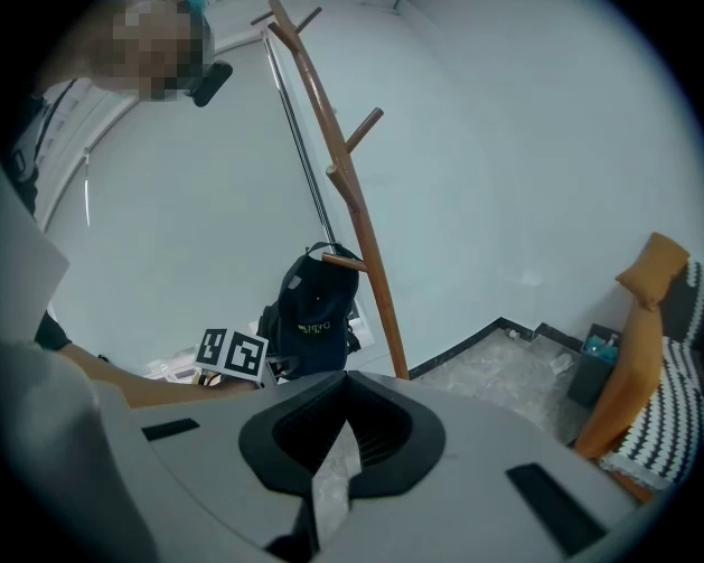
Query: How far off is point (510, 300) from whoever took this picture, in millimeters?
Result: 879
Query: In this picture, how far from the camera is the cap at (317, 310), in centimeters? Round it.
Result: 33
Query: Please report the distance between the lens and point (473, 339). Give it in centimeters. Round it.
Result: 93
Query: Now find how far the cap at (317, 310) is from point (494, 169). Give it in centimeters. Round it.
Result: 113
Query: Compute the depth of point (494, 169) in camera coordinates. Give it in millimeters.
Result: 663
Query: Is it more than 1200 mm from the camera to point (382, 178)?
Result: No.
